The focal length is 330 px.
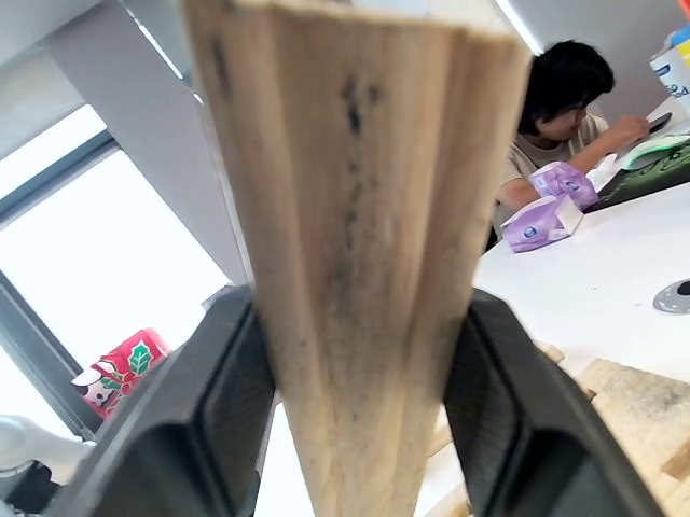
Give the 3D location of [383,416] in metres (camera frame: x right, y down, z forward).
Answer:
(0.008, 0.034, 0.080)

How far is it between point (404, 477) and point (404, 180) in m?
0.09

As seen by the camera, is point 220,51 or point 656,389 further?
point 656,389

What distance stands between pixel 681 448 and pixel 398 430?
0.22m

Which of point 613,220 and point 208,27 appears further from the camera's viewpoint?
point 613,220

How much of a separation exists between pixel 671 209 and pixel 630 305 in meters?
0.23

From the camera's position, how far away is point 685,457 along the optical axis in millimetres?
184

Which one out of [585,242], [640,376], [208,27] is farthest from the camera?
[585,242]

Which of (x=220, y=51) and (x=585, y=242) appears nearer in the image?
(x=220, y=51)

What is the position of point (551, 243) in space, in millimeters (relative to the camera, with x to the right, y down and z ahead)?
(403, -63, 653)

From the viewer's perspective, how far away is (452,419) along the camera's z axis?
0.246 ft

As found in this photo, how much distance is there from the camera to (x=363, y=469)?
9.1cm

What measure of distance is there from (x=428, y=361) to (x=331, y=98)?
55 millimetres

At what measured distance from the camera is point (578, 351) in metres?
0.35

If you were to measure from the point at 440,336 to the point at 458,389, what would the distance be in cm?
1.3

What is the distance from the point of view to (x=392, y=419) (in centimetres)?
8.1

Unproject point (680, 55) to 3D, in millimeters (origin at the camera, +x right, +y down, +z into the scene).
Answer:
(668, -444, 630)

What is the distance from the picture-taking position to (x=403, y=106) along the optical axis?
1.97 inches

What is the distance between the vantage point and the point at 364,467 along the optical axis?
0.09m

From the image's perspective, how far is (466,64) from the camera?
0.05m

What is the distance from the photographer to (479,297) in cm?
7.3

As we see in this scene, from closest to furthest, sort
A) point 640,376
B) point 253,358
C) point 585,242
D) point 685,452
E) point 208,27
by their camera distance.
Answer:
1. point 208,27
2. point 253,358
3. point 685,452
4. point 640,376
5. point 585,242

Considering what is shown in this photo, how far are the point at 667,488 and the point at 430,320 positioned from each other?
0.22 meters
